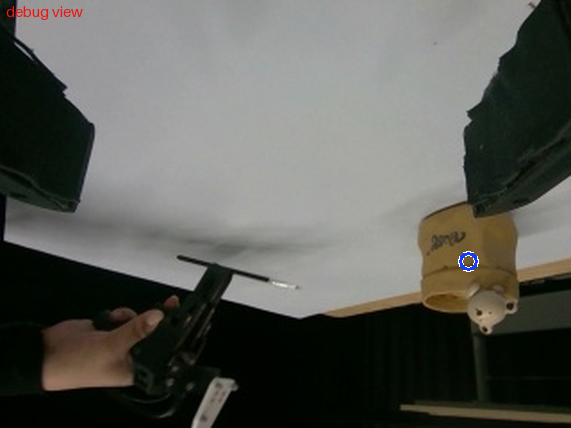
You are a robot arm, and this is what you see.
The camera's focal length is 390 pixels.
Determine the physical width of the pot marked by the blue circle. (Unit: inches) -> I'd put it at 2.9 in.
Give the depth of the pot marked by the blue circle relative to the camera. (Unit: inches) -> The camera is 12.1 in from the pot marked by the blue circle.
